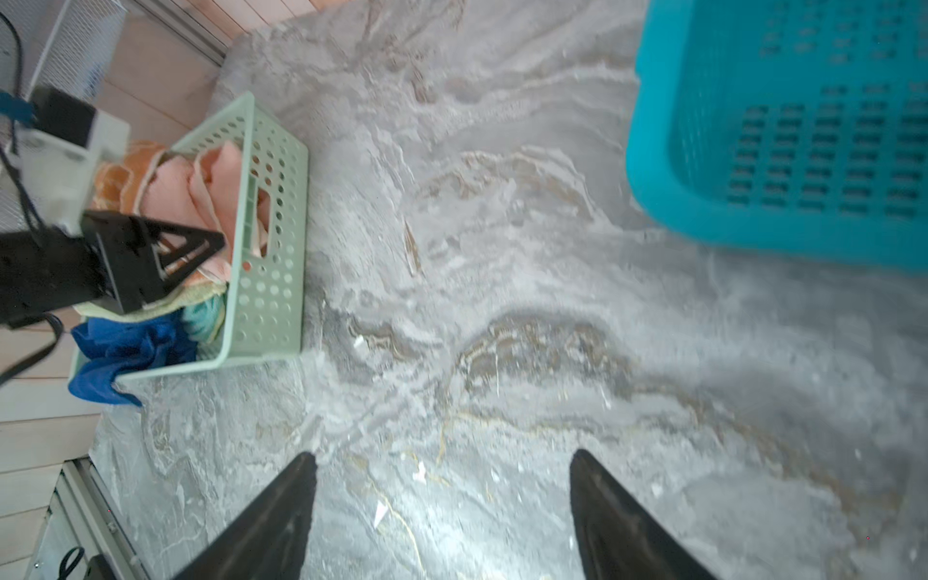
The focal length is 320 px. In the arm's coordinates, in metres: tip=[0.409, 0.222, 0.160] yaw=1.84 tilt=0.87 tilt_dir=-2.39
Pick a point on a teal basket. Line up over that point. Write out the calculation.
Teal basket: pixel (778, 139)
Spot straight below the gripper: (542, 419)
Error right in the picture: about 0.146 m
Error up in the picture: about 0.144 m
Picture right, in the arm's axes = (cos(yaw), sin(yaw)) = (cos(1.84), sin(1.84)) = (-0.266, 0.964)
Picture up, in the arm's axes = (-sin(yaw), cos(yaw)) = (-0.964, -0.266)
Move = error right * picture right + error up * picture up = 0.146 * (-0.266, 0.964) + 0.144 * (-0.964, -0.266) = (-0.178, 0.102) m
Goal = tip + move = (0.409, 0.222) + (-0.178, 0.102) = (0.231, 0.324) m
Distance to move = sqrt((-0.178)^2 + 0.102^2) = 0.205 m
Already lined up (within 0.02 m)? 0.205 >= 0.02, so no
